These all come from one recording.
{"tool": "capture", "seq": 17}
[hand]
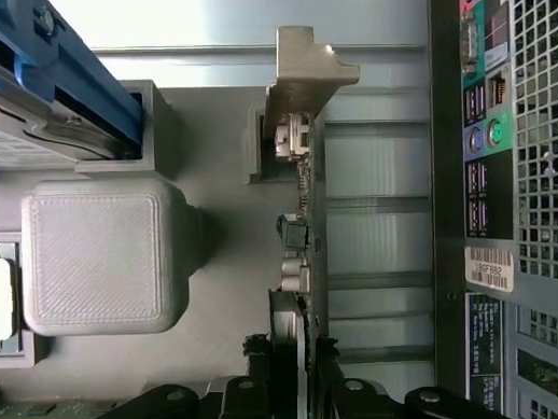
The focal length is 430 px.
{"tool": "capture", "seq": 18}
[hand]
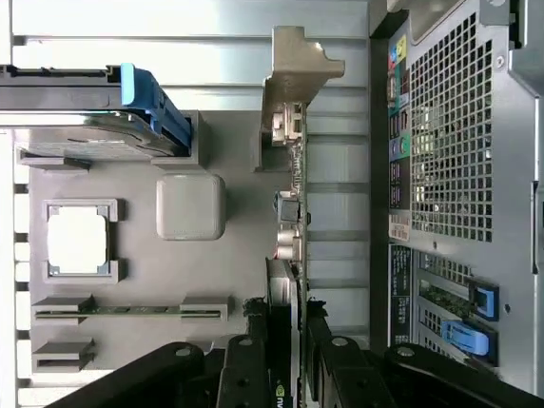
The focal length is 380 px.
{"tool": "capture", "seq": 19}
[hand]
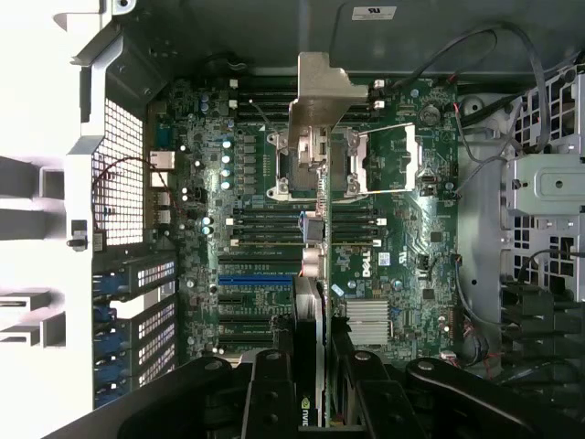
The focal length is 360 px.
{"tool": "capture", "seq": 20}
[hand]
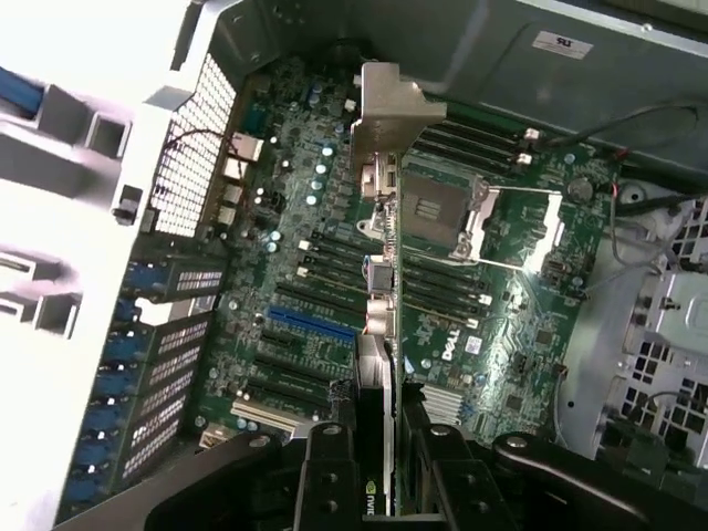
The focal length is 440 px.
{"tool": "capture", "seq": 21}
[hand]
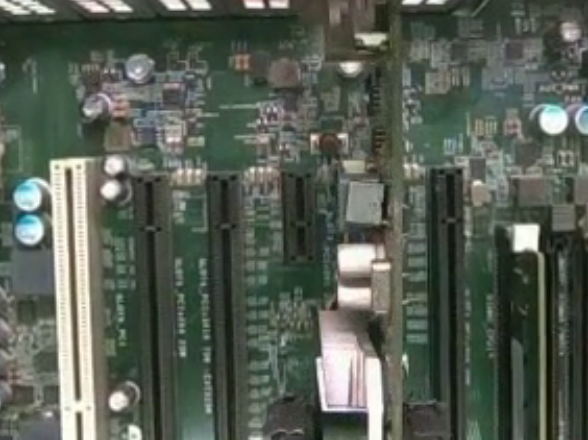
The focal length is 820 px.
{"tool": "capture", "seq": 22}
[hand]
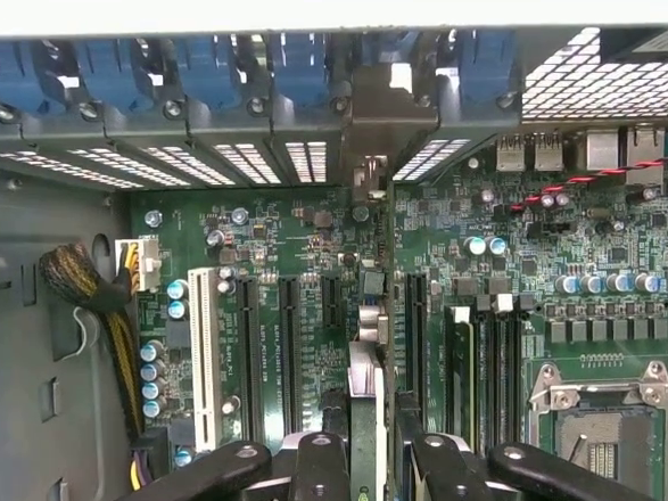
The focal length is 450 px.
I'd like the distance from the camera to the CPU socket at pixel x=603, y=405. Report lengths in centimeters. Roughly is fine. Roughly 22 cm from the viewpoint.
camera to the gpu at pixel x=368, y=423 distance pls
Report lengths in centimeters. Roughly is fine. Close to 13 cm.
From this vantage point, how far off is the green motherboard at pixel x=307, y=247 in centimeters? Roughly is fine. Close to 22 cm.
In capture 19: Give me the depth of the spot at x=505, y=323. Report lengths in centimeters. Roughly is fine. Roughly 32 cm from the viewpoint.
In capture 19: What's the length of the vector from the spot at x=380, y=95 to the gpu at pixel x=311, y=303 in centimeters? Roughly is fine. Roughly 27 cm.
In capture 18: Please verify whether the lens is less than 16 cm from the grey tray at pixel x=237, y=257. no
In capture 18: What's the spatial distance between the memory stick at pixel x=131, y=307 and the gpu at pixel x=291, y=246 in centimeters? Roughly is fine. Estimated: 19 cm.
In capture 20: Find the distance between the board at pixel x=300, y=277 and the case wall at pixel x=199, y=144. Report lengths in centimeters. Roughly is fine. My estimate is 13 cm.
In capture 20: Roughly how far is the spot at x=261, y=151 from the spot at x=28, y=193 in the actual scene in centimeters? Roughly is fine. I'd say 22 cm.
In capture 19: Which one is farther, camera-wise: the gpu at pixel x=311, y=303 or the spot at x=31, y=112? the spot at x=31, y=112
